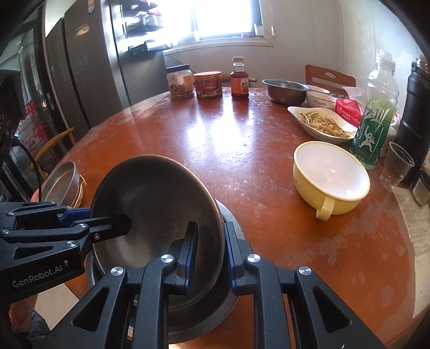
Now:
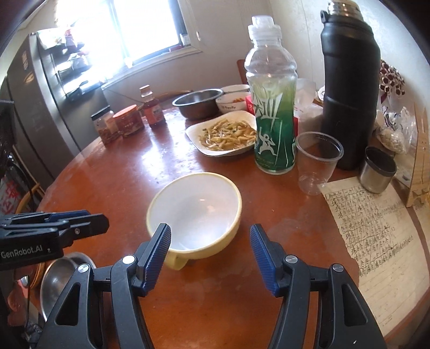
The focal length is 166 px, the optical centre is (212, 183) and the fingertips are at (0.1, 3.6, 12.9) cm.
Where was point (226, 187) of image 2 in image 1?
[351, 162]
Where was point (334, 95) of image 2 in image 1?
[409, 122]
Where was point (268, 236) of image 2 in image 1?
[369, 209]
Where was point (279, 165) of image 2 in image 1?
[370, 161]
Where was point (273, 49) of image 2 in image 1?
[389, 76]
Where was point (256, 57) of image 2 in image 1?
[379, 77]
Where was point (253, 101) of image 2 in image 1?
[363, 105]
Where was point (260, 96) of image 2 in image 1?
[376, 104]
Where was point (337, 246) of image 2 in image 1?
[404, 231]
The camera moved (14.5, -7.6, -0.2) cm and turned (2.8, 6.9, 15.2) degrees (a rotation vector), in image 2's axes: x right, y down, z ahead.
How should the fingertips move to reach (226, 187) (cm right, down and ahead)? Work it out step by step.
Match in image 1: (351, 162)
Lens distortion: too large to triangulate
Depth by eye ≈ 19.9 cm
Right of the camera = (x - centre x) * depth / focal length = (226 - 212) * 19.9 / 166 = 1.7 cm
Down from the camera = (y - centre y) * depth / focal length = (187 - 183) * 19.9 / 166 = 0.5 cm
Offset = (right, down, depth) - fingertips = (1.7, 0.5, 19.9) - (0.1, 3.6, 12.9) = (1.6, -3.1, 7.0) cm
Between the fingers? no
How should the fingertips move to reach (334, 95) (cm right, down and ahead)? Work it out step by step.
Match in image 1: (409, 122)
Lens distortion: too large to triangulate
Depth by eye ≈ 17.0 cm
Right of the camera ≈ 18.1 cm
Down from the camera ≈ -13.2 cm
Offset = (right, down, depth) - fingertips = (18.1, -13.2, 17.0) - (0.1, 3.6, 12.9) = (18.0, -16.8, 4.1) cm
Between the fingers? no
